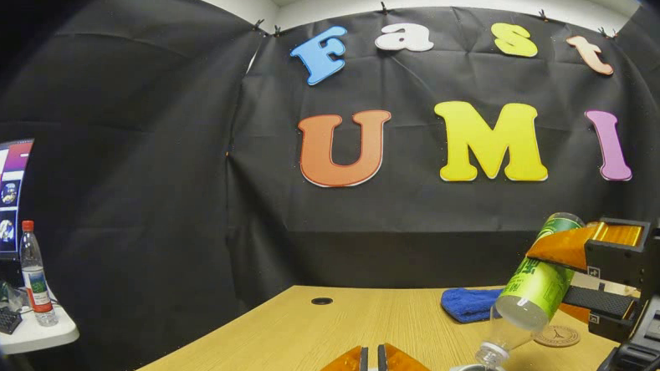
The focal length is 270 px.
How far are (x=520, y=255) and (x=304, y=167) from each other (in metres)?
0.704

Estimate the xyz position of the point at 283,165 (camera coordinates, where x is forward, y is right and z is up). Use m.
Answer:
(0.849, -0.152, 0.078)

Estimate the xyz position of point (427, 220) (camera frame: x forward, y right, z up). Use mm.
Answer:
(669, 259, -101)

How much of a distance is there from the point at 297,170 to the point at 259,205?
0.177 metres

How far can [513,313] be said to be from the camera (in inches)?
5.43

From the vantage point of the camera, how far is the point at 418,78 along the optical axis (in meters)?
0.796

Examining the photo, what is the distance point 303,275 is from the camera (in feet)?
2.500

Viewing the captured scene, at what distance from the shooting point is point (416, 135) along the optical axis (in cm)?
74.5

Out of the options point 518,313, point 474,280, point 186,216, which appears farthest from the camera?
point 186,216

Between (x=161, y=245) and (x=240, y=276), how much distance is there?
29.5cm

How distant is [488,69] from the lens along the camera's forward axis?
71.9 centimetres

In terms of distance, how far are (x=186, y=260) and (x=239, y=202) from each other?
276mm

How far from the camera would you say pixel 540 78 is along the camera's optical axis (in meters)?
0.645

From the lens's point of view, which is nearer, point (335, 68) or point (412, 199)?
point (412, 199)

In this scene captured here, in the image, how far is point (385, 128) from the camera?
2.576 ft

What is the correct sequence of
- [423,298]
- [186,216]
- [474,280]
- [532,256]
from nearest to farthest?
[532,256] < [423,298] < [474,280] < [186,216]

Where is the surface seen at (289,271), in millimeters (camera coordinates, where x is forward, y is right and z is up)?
(786, -135, -299)

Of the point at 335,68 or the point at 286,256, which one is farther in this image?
the point at 335,68

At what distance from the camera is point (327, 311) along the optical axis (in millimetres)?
497

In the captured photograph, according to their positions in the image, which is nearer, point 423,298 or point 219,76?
point 423,298

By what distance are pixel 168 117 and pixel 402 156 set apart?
0.737 metres

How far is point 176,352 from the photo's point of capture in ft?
0.890

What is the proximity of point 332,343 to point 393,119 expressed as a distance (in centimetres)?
70.4
